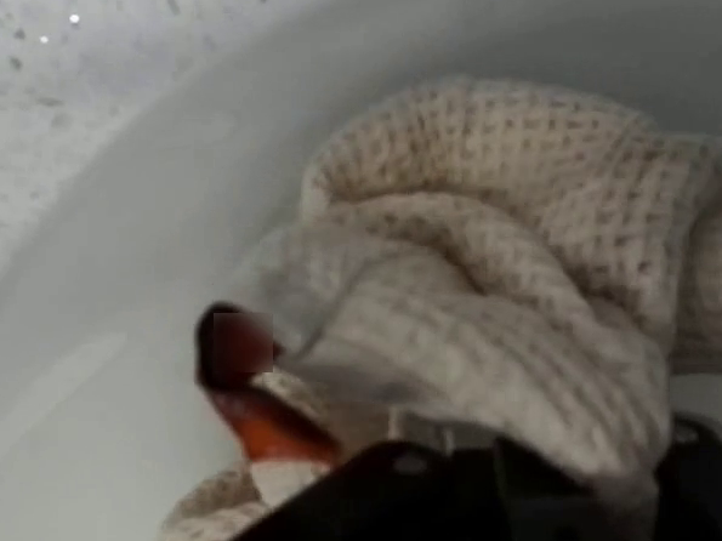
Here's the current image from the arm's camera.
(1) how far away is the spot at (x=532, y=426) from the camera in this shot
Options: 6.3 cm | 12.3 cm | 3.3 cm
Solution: 12.3 cm
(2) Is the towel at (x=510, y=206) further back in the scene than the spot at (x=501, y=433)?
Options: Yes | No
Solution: Yes
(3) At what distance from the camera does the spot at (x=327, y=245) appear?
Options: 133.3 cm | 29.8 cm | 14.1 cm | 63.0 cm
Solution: 14.1 cm
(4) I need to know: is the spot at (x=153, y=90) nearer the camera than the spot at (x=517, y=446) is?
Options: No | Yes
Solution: No
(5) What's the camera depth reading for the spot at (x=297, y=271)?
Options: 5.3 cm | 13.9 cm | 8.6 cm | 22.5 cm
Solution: 13.9 cm
